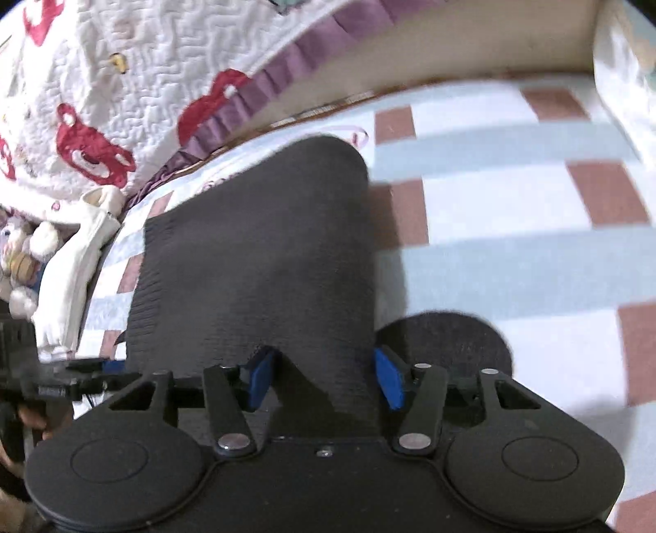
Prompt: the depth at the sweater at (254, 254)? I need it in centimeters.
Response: The sweater at (254, 254) is at a depth of 19 cm.

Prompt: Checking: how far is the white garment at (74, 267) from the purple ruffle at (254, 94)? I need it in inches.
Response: The straight-line distance between the white garment at (74, 267) and the purple ruffle at (254, 94) is 19 in.

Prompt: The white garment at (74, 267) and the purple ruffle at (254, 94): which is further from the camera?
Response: Of the white garment at (74, 267) and the purple ruffle at (254, 94), the more remote from the camera is the white garment.

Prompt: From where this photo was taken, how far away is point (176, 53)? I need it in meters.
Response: Point (176, 53) appears at a camera distance of 0.30 m.

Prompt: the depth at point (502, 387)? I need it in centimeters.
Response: The depth of point (502, 387) is 8 cm.

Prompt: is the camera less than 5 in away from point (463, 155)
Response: No

